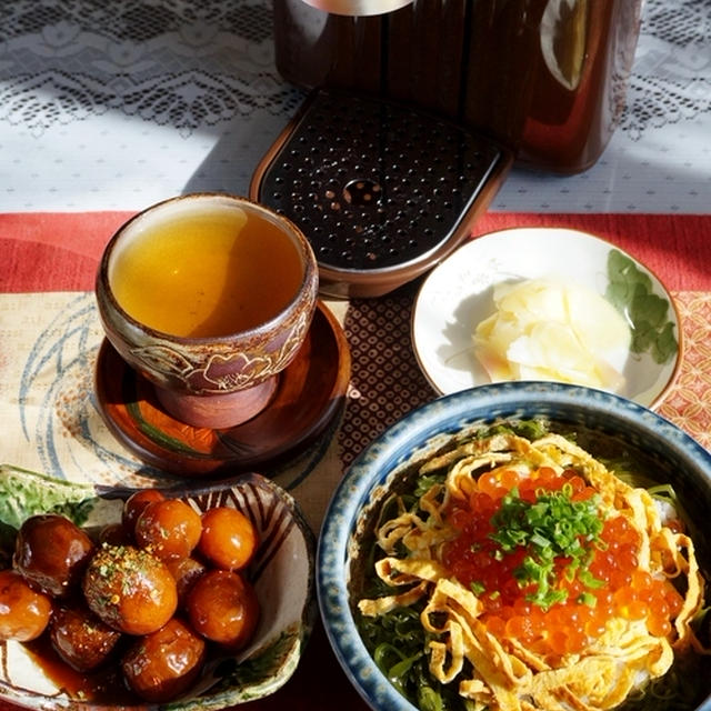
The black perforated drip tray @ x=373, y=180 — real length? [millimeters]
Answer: 106
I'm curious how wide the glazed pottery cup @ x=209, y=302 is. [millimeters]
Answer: 86
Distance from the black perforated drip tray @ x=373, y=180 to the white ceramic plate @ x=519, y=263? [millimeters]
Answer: 74
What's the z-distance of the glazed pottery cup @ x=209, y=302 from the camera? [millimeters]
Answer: 631
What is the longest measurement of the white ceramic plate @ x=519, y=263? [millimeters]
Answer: 111
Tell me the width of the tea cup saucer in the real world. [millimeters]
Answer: 95
